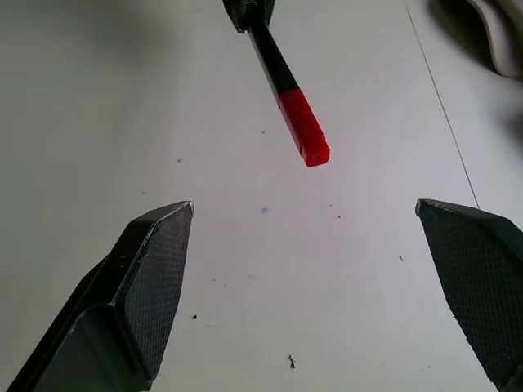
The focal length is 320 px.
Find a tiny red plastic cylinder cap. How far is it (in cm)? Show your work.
Position in the image: (304, 126)
Edges: (291, 133), (317, 121)
Span in pixels = √((317 − 291)² + (133 − 121)²) = 29 px
Real span ≈ 1.1 cm
Distance from the camera = focal length × real span / span in pixels = 320 × 1.1 / 29 = 12.1 cm
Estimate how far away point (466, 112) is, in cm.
31.6
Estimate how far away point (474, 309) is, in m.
0.074
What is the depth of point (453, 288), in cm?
8.3
